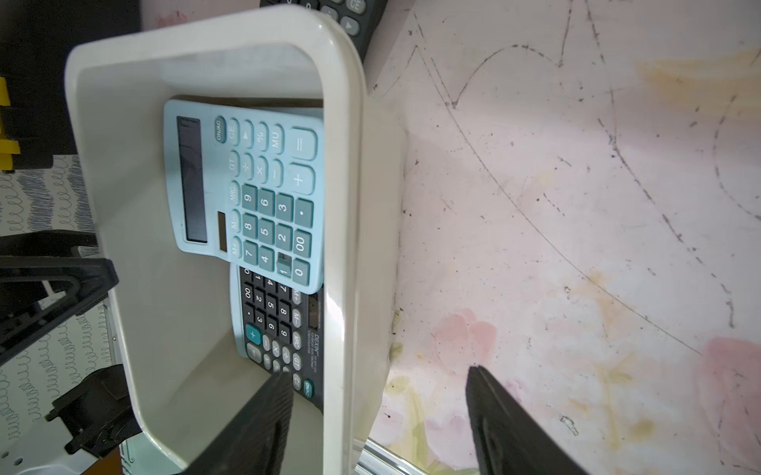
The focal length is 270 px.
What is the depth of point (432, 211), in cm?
23.9
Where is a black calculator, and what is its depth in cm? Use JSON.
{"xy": [358, 15], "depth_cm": 20.8}
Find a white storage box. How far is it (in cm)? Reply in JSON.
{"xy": [278, 52], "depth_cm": 11.1}
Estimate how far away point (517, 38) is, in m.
0.19
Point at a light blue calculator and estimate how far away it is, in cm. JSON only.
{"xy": [244, 159], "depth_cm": 19.7}
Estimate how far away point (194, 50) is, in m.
0.12
